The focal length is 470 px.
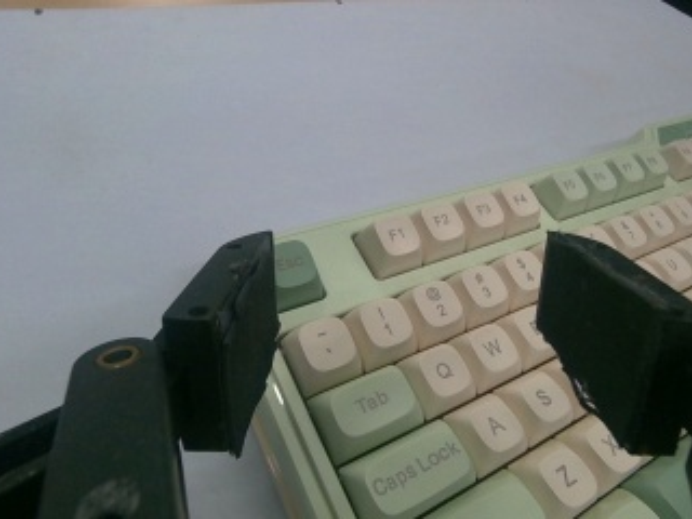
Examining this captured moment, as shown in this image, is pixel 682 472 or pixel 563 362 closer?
pixel 563 362

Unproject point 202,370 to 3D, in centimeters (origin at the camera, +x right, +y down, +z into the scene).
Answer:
(-2.1, 1.6, 7.0)

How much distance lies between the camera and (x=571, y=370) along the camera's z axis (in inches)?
3.57

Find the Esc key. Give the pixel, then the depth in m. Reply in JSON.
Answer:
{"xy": [297, 273], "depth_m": 0.135}

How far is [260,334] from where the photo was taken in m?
0.087

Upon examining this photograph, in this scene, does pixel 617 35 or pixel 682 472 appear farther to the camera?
pixel 617 35

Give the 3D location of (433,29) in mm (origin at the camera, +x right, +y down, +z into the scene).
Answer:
(66, -174, 349)

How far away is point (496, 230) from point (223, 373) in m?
0.122

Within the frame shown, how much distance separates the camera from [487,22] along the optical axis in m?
0.375

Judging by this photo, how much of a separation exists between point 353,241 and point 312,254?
1.6 cm

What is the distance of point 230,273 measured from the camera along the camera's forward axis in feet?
0.270

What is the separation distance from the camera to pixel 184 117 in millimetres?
234

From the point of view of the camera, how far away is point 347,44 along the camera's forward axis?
31.1cm

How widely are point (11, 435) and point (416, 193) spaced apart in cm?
18.9

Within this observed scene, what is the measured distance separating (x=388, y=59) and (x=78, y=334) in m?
0.247

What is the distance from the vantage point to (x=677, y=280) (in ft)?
0.557

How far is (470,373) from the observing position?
0.433ft

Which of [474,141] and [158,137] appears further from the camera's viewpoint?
[474,141]
